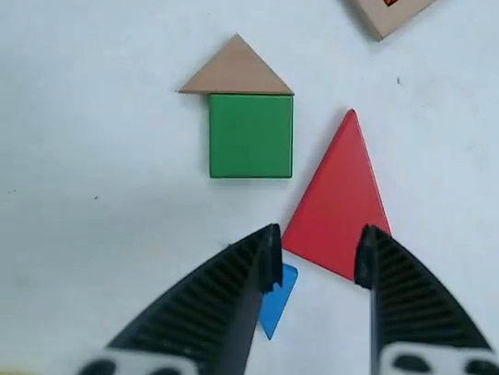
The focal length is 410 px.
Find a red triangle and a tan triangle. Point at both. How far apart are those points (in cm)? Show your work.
Red triangle: pixel (336, 202), depth ≈ 18.5 cm
Tan triangle: pixel (237, 71), depth ≈ 17.4 cm
Gap in the image plane ≈ 7.0 cm
Depth gap = 18.5 - 17.4 = 1.1 cm
Total distance = sqrt(gap in the image plane^2 + depth gap^2) = sqrt(7.0^2 + 1.1^2) = 7.1 cm
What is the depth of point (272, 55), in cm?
18.1
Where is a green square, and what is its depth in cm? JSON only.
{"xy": [250, 134], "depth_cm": 17.7}
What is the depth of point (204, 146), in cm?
18.3
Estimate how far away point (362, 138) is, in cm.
18.4
